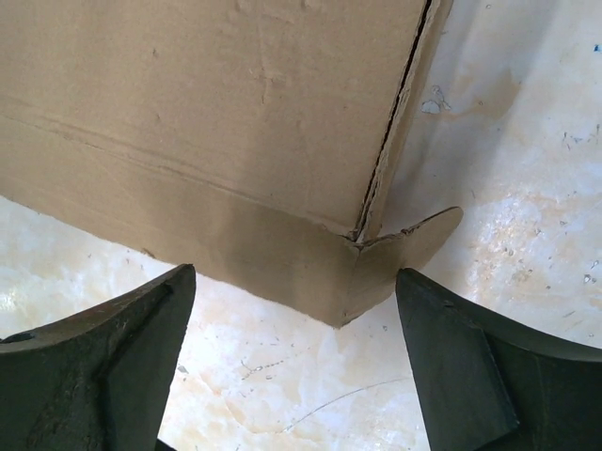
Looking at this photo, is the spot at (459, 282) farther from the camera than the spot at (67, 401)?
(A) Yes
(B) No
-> (A) Yes
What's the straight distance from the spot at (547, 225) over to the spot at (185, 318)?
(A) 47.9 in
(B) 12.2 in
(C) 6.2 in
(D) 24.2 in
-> (C) 6.2 in
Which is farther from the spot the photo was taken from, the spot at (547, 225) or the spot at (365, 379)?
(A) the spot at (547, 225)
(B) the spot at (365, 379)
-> (B) the spot at (365, 379)
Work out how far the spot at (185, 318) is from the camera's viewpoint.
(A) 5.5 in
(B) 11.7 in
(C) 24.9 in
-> (A) 5.5 in
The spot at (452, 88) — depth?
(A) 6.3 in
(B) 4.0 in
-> (A) 6.3 in
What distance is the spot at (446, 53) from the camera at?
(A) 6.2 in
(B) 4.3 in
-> (A) 6.2 in
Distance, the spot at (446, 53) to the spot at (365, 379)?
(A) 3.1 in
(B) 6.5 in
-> (B) 6.5 in
